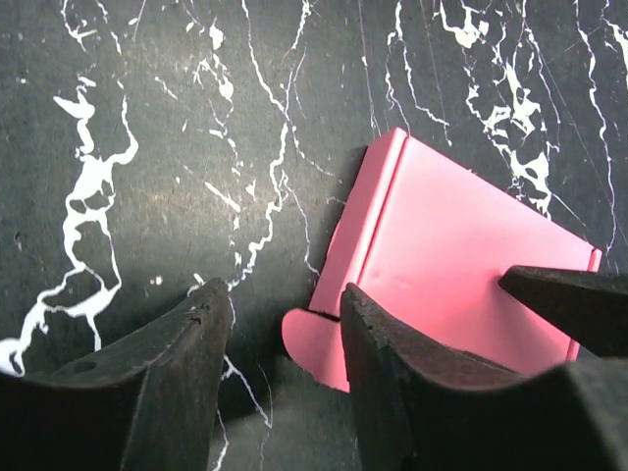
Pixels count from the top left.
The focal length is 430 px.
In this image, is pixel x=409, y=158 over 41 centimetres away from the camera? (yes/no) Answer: No
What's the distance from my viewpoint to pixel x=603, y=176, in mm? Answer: 261 millimetres
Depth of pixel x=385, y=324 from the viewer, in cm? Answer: 10 centimetres
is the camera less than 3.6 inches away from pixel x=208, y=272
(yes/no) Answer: No
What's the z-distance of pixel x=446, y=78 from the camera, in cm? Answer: 22 centimetres
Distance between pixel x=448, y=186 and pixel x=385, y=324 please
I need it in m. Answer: 0.10 metres
